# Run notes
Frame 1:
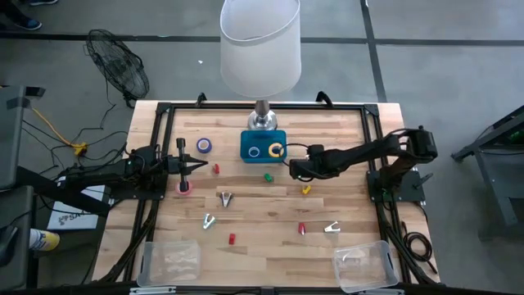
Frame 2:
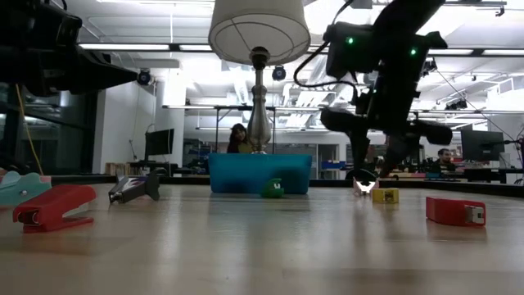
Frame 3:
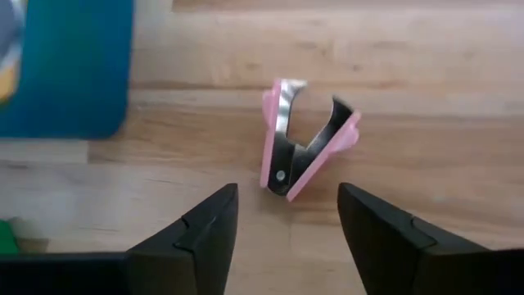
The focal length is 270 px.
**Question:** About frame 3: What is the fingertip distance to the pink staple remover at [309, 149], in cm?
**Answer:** 3.6 cm in a straight line.

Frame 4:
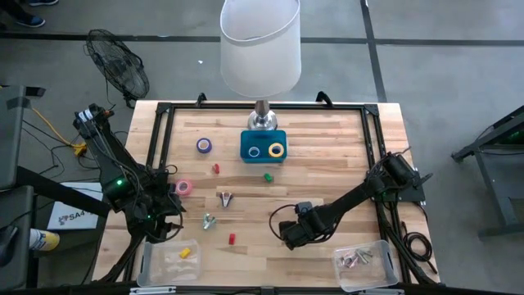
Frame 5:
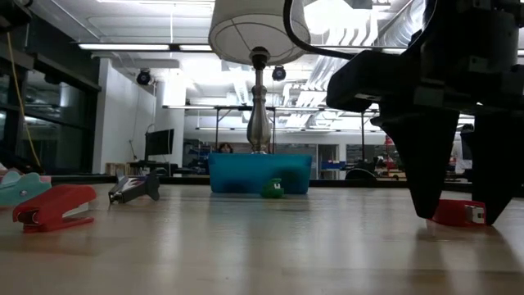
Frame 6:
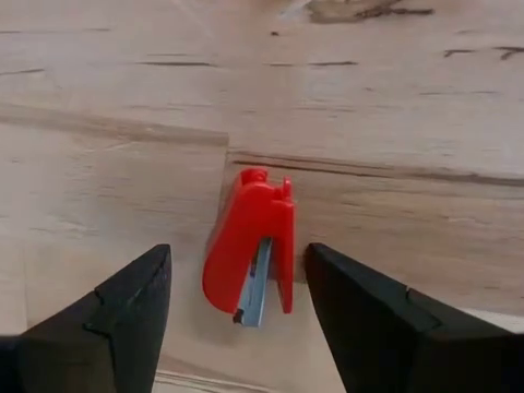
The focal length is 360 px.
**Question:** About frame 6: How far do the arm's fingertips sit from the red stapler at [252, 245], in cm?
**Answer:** 1.1 cm.

